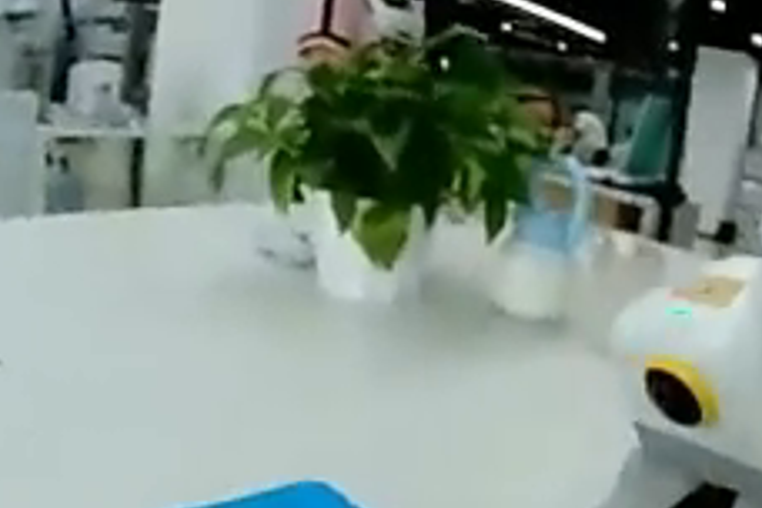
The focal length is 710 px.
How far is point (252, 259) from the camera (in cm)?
97.6
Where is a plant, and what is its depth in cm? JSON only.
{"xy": [402, 128], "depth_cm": 73.1}
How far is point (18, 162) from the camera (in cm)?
162.8
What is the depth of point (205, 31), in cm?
317.1
